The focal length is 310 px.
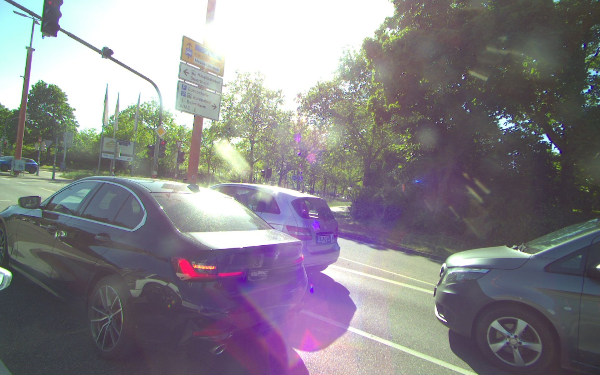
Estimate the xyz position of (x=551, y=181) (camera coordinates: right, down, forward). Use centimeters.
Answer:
(1088, -60, 1343)

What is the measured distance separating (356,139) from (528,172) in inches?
784

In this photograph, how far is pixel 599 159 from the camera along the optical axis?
978 cm

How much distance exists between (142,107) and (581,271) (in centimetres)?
4421

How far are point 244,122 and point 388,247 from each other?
83.5ft

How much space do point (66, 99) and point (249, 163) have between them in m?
45.7

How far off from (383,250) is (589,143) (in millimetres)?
6798

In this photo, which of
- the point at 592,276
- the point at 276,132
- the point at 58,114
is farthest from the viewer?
the point at 58,114

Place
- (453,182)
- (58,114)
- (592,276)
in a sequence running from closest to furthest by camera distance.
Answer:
(592,276), (453,182), (58,114)

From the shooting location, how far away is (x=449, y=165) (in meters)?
12.9

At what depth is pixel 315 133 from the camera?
30232 mm

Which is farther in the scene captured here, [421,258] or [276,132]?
[276,132]

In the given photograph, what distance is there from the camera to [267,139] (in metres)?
34.3

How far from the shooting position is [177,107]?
40.8 ft

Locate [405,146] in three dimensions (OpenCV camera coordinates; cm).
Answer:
(499, -229, 1474)

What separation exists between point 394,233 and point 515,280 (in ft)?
36.6

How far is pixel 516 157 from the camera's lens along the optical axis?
14416mm

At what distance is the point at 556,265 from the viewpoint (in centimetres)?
313

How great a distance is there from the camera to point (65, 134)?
4448 cm

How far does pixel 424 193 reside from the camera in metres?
17.4

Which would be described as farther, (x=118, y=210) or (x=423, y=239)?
(x=423, y=239)

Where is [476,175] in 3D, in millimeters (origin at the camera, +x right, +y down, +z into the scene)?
(9020, -1005, 15878)

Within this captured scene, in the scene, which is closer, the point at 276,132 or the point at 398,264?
the point at 398,264
